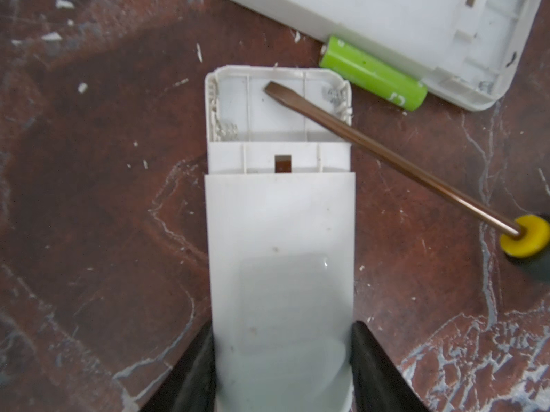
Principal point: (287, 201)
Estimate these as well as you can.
Operator: I need the 3D location of the lime-green battery in the camera's coordinate frame (x right, y down, z forward). What is it in cm?
Robot: (2.5, -4.6, 8.5)
